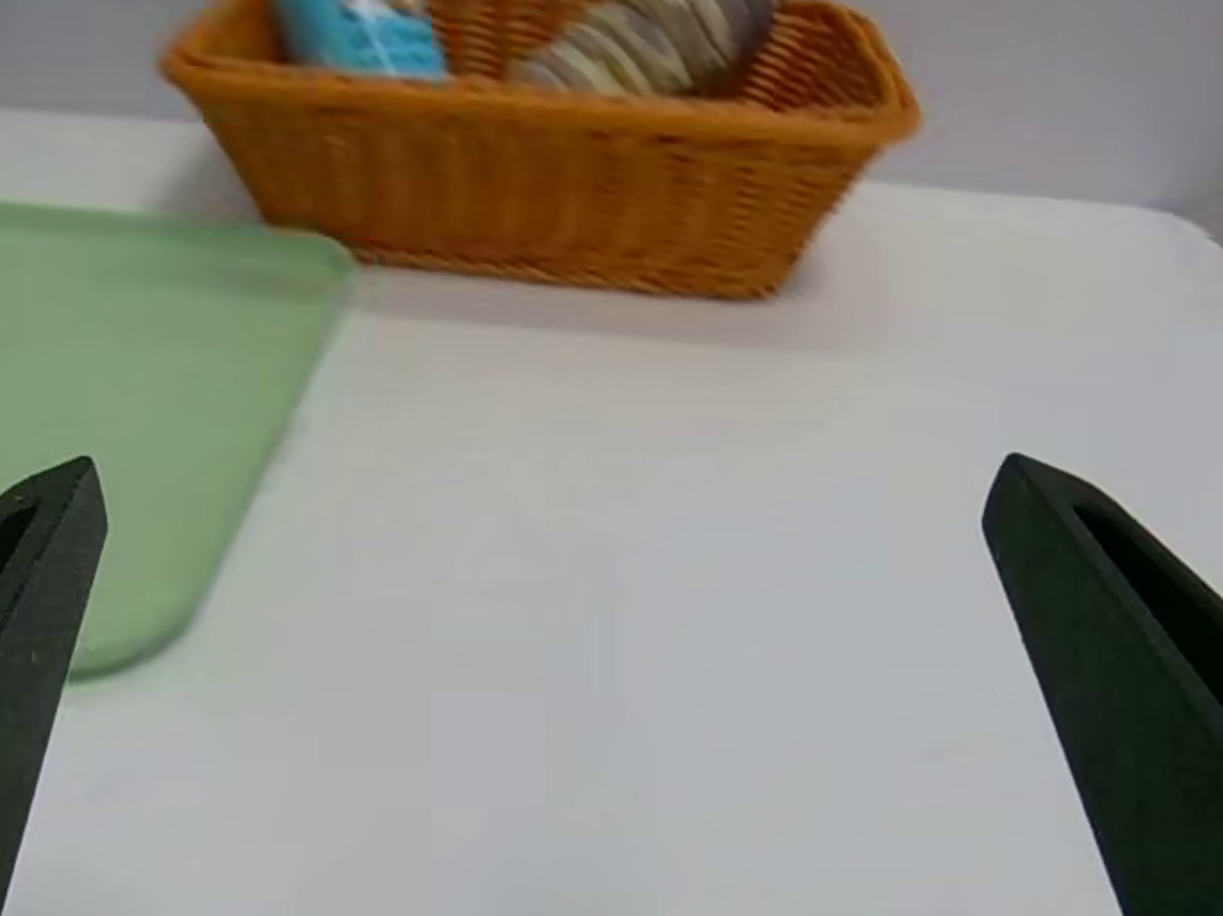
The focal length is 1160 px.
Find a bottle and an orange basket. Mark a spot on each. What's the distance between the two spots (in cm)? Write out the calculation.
Bottle: at (364, 8), depth ≈ 49.2 cm
Orange basket: at (475, 173), depth ≈ 45.1 cm
Offset in the image plane ≈ 9.6 cm
Depth offset = 49.2 - 45.1 = 4.1 cm
Straight-line distance = √(offset in the image plane² + depth offset²) = √(9.6² + 4.1²) = 10.4 cm
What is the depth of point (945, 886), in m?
0.26
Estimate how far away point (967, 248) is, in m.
0.55
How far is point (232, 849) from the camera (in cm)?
25.6
